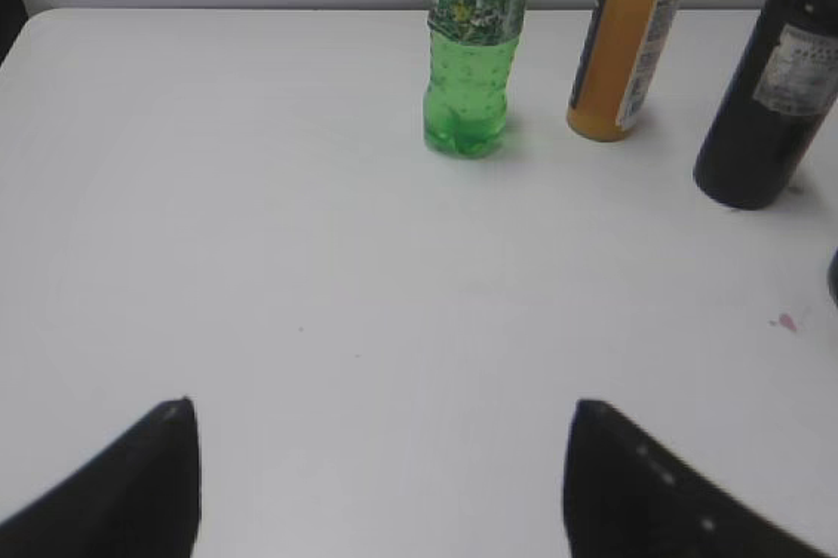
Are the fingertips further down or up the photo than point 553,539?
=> Up.
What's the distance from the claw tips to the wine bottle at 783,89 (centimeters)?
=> 40.9 centimeters.
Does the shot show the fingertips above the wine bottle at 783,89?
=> No.
